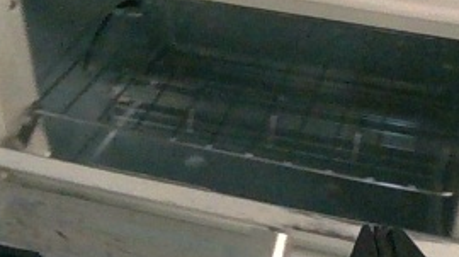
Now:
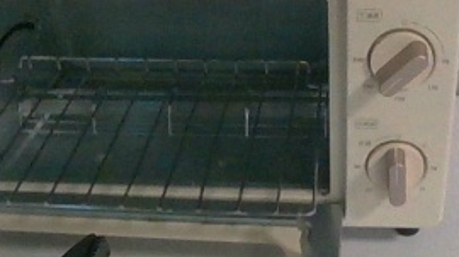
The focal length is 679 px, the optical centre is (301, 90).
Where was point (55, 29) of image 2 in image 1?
[161, 10]
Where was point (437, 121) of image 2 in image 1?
out of view
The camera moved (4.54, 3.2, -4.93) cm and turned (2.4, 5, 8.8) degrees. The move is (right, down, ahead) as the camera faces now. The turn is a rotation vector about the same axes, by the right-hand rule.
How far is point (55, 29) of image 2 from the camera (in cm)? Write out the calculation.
Match in image 1: (161, 10)
Lens distortion: small
Corrected for the turn = (161, 10) rotated by (-2.4, -5, -8.8) degrees = (90, 64)
Parallax in x = 90 - 55 = 35 px
Pixels from centre = 90 - 301 = -211 px
Depth = (focal length * move right - pixels from centre * move ahead) / parallax = (679 * 4.54 - (-211) * (-4.93)) / 35 = (3082.66 - 1040.23) / 35 = 2042.43 / 35 = 58.4 cm
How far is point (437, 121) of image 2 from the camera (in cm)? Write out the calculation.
Match in image 1: out of view, so can't triangulate
Estimated depth ~ 38.9 cm
